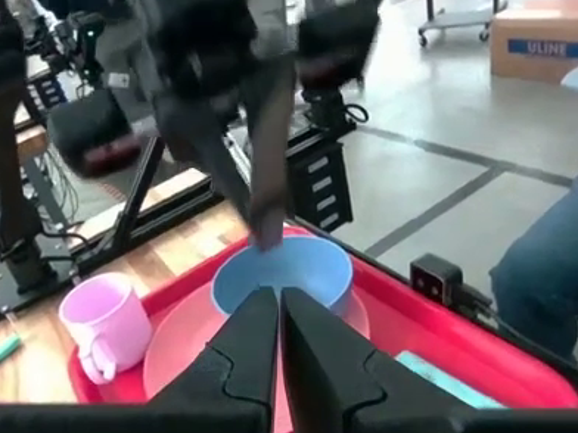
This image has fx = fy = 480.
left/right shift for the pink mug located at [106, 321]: Left: 15 centimeters
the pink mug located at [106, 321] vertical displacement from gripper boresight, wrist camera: Down: 21 centimeters
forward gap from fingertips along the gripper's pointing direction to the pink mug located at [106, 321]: 35 centimeters
